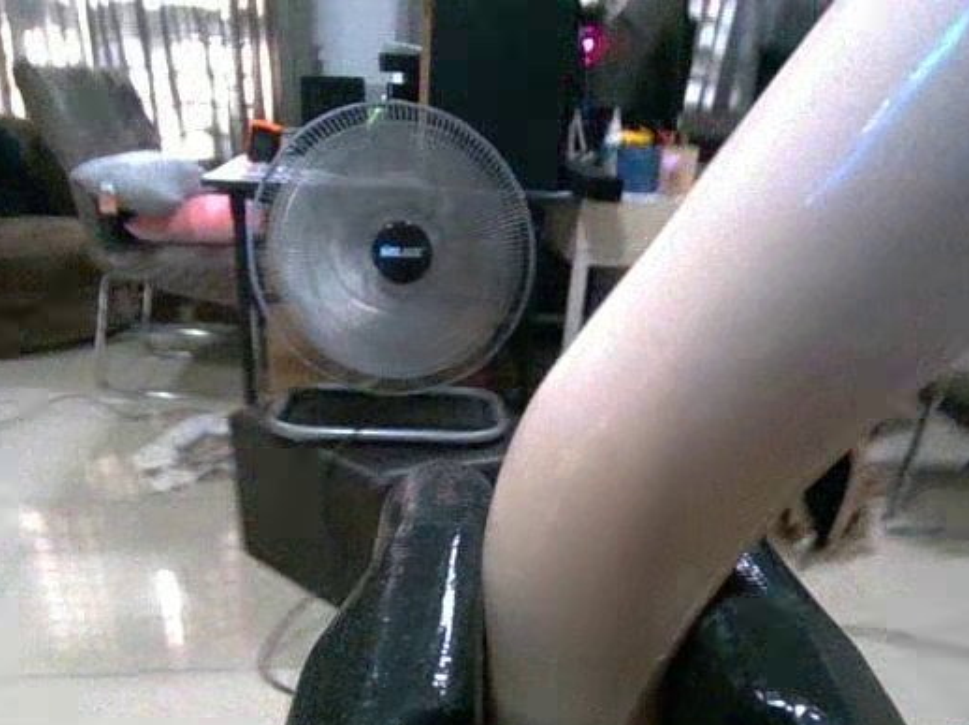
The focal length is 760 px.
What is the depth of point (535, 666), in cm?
6.6
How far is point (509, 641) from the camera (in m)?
0.068
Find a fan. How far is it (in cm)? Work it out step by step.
Pixel: (391, 260)
Opposite edges: (251, 270), (532, 270)
Span in pixels = 532 − 251 = 281 px
Actual span ≈ 42.0 cm
Depth = focal length × actual span / span in pixels = 760 × 42.0 / 281 = 113.6 cm
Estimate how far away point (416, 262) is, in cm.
111.1
